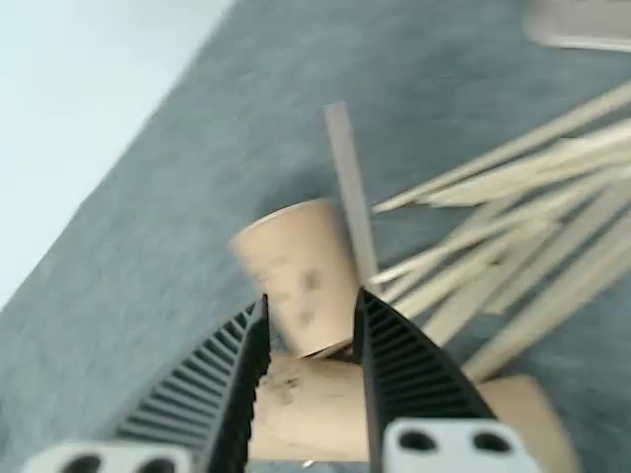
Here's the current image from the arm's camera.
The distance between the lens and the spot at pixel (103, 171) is 16.6in.
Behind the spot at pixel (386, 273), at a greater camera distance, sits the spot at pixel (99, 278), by 3.8in.
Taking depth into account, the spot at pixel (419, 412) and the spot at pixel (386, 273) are 9.3in apart.
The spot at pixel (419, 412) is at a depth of 3.3in.
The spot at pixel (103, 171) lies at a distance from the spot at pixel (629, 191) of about 16.5in.
